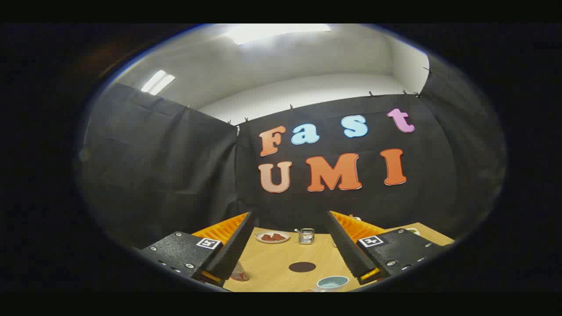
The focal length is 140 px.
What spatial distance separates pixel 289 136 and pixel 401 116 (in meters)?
0.910

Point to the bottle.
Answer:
(239, 272)

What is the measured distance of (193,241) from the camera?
0.066 m

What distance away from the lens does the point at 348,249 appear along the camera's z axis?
7.7cm

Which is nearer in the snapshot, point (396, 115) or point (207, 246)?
point (207, 246)

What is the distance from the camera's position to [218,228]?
0.330ft

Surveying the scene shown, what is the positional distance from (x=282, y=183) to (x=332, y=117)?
0.705 metres

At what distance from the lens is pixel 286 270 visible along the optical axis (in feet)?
1.492

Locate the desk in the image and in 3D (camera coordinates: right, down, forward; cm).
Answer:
(281, 263), at (-1.6, 54.7, 52.9)

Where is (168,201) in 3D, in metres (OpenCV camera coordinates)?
(-0.977, 0.361, 0.875)

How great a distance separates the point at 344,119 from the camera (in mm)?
938

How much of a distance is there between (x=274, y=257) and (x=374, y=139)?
100.6 centimetres

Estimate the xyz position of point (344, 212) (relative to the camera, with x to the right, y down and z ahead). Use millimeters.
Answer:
(394, 368, 849)

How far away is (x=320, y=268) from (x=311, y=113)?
1.181 m

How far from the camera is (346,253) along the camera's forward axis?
8.1 cm

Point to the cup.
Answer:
[332,282]

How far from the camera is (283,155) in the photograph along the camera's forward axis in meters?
1.184

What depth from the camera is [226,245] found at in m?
0.077

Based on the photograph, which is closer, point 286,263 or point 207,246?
point 207,246

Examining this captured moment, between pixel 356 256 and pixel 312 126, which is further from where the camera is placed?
pixel 312 126

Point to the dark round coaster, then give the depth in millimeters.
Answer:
(302, 266), 478 millimeters
